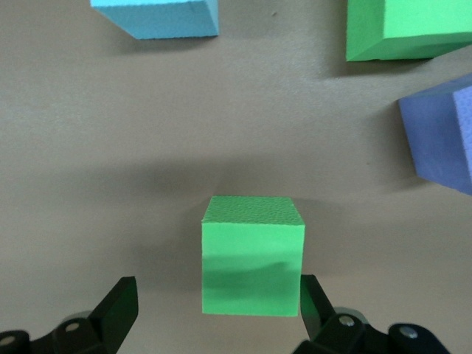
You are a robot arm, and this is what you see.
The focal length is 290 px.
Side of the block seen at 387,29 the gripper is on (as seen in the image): left
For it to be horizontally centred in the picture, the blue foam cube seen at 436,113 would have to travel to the left.
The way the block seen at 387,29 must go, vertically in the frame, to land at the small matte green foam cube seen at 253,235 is down.
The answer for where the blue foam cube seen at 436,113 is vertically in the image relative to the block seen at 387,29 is down.
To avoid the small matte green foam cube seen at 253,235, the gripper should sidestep left.
